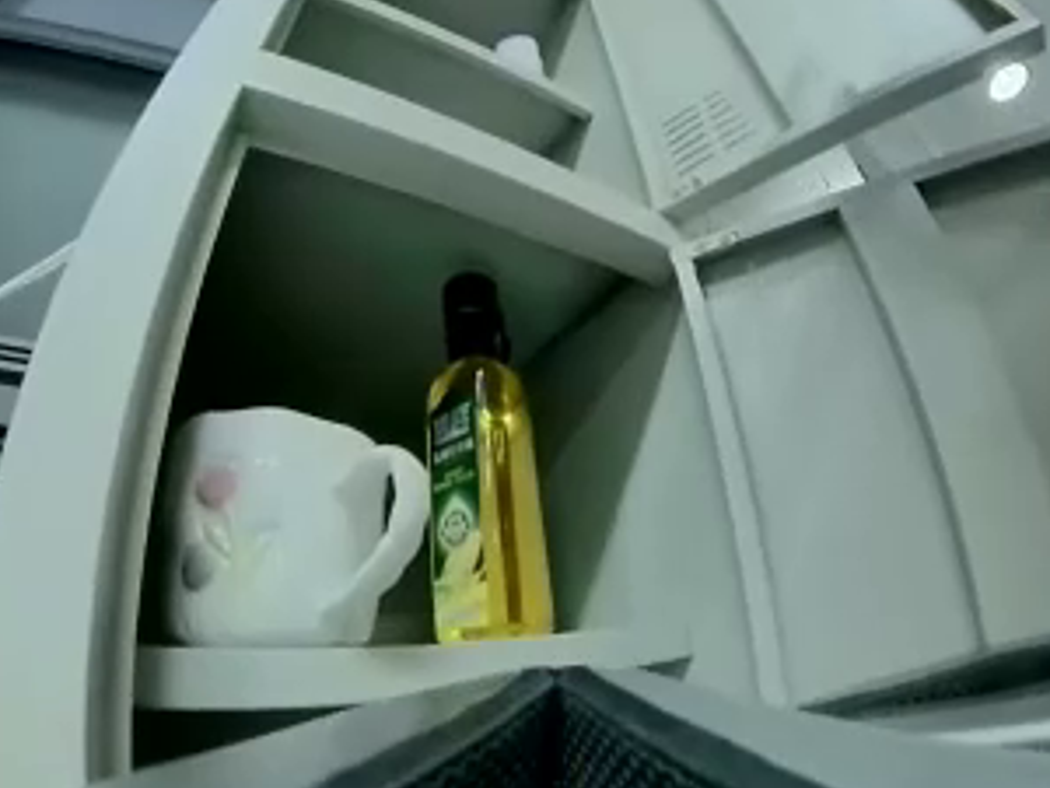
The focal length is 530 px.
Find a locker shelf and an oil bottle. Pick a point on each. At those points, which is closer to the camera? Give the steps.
Locker shelf: pixel (344, 667), depth ≈ 17.9 cm
Oil bottle: pixel (488, 488), depth ≈ 24.9 cm
Depths: 17.9 < 24.9
Closer to the camera: locker shelf
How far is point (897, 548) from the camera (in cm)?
21.0
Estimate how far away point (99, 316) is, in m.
0.122
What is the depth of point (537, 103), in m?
0.433
